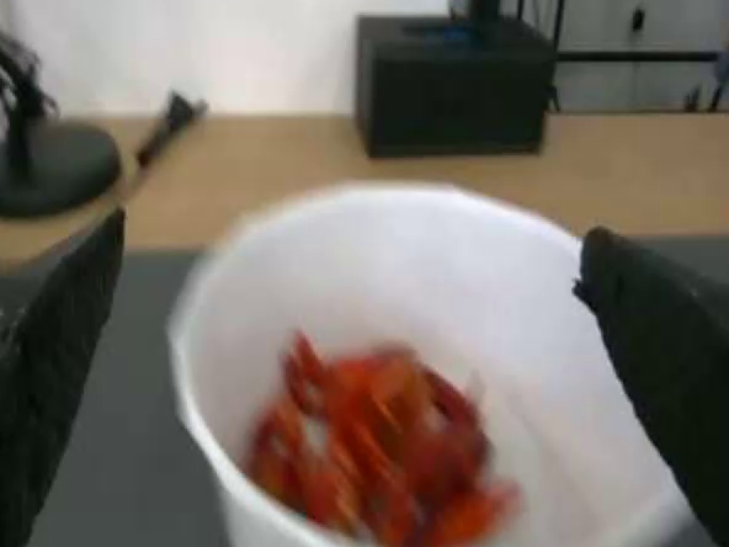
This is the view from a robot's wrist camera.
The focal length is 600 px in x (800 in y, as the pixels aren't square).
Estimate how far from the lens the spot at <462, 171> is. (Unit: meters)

0.651 m

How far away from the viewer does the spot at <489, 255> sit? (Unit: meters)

0.368 m

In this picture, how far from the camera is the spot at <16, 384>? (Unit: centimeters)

8.3 cm

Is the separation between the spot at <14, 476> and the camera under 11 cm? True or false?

true

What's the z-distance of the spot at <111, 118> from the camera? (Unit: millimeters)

721 mm

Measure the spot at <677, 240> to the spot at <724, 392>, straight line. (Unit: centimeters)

52.7 cm

